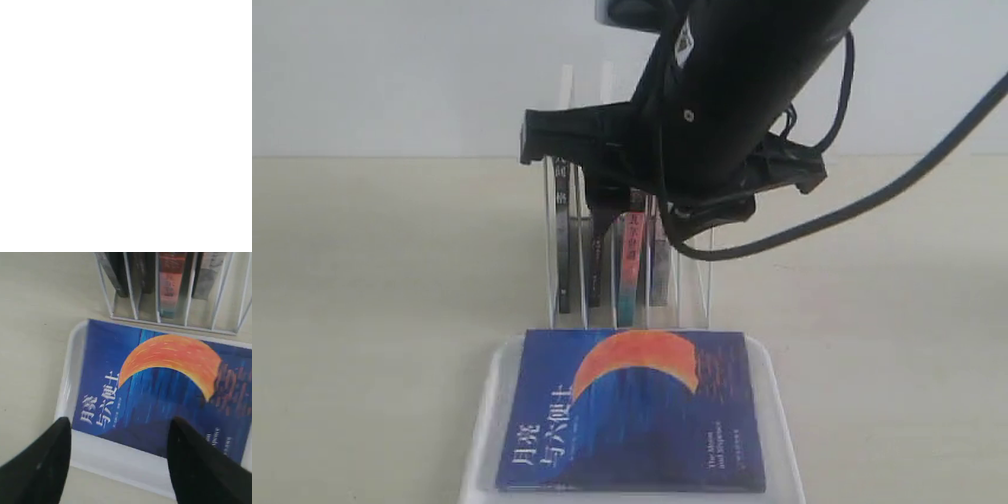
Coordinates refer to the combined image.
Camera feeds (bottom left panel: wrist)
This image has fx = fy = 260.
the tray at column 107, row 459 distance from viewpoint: 0.34 m
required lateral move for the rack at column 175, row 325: right
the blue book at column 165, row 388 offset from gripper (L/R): right 0.06 m
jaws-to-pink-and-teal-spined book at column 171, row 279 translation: right 0.04 m, then up 0.07 m, then forward 0.11 m
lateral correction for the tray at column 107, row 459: left
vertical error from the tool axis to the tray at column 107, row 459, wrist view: down 0.16 m
